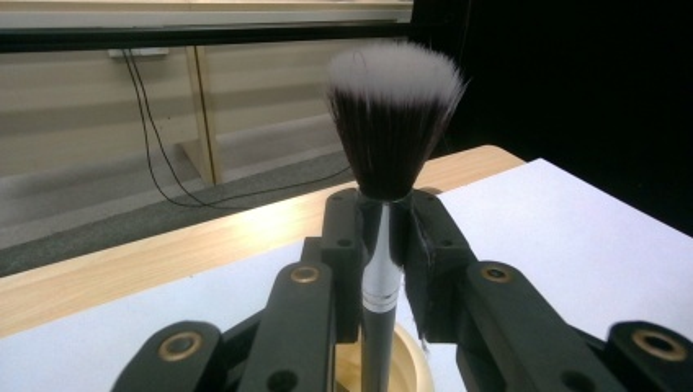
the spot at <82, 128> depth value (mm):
1138
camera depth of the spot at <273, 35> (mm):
973
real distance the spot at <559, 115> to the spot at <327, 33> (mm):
761
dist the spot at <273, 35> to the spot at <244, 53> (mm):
439
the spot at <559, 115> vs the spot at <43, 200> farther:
spot at <43, 200>
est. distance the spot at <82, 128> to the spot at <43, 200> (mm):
417
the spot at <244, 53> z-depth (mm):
1354
